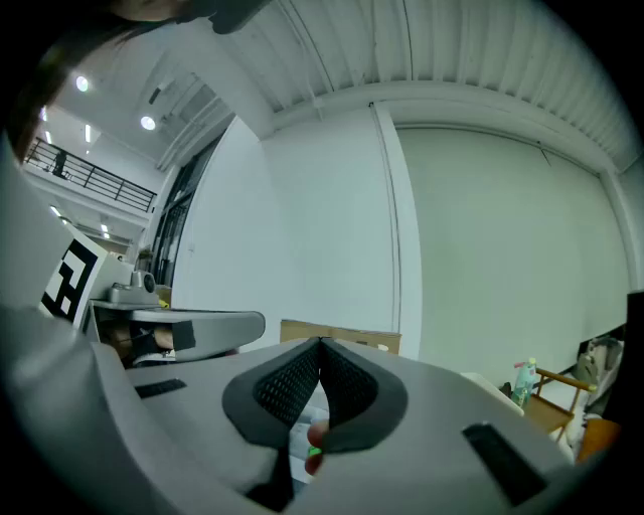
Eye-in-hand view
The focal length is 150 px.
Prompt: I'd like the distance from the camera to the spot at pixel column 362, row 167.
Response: 86.3 cm

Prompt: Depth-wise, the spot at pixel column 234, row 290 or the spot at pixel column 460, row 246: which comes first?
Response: The spot at pixel column 460, row 246

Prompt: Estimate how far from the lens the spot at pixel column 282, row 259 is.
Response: 90.2 cm

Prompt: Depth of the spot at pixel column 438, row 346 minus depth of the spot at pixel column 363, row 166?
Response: -20.1 cm

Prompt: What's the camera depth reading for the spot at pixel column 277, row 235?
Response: 95.6 cm

